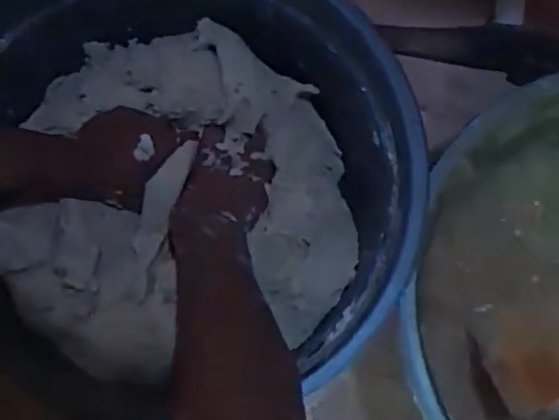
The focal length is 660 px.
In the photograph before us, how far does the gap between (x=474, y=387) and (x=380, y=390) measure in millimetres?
92

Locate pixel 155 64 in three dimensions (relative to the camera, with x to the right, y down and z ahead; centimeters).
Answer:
(-12.0, -14.0, 63.9)

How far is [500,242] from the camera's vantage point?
0.639 meters

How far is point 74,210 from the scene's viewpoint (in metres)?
0.586

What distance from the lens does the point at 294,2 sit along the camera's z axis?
0.584 meters

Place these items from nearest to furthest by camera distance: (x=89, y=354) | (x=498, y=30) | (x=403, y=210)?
(x=403, y=210)
(x=89, y=354)
(x=498, y=30)

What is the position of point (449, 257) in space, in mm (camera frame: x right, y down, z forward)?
(164, 46, 641)

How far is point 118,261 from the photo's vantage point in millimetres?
609

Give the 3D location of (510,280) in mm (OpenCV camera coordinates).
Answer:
(221, 67, 634)

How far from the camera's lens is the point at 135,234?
0.616 m

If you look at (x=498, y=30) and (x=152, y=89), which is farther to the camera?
(x=498, y=30)

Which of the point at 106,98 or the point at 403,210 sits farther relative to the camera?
the point at 106,98

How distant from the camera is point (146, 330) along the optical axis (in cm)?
57.9

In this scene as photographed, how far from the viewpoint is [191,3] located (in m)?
0.635

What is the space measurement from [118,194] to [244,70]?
167mm

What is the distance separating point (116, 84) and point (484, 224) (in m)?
0.380

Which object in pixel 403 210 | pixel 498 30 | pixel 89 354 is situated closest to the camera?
pixel 403 210

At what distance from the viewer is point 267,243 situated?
1.936 ft

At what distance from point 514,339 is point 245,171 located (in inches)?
11.63

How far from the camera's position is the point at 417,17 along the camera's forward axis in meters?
0.722

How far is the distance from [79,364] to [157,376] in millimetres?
76

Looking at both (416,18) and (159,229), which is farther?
(416,18)

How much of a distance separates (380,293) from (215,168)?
196 mm
